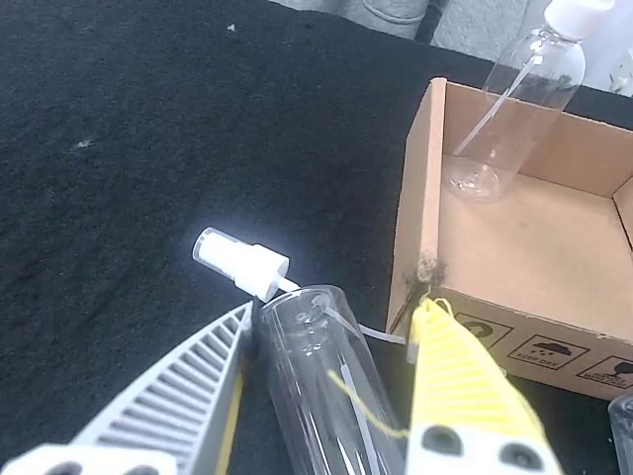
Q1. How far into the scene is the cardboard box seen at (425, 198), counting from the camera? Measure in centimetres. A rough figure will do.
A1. I'd estimate 21 centimetres.

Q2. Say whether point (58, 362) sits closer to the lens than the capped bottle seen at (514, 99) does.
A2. Yes.

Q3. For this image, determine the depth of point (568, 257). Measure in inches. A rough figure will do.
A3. About 11 inches.

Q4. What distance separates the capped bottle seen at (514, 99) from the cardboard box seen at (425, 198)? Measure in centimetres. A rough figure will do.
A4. I get 8 centimetres.

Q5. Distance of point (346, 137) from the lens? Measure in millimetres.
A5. Point (346, 137) sits about 312 millimetres away.

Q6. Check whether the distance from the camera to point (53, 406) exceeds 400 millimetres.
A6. No.

